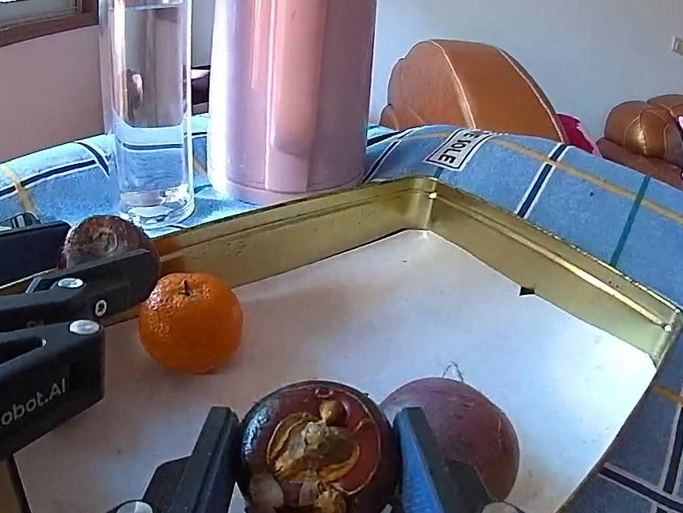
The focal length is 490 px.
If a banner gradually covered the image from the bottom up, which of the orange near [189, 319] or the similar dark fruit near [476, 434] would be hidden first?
the similar dark fruit
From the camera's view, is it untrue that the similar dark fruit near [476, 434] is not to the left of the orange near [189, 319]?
no
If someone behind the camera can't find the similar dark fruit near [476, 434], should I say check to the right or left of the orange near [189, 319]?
right
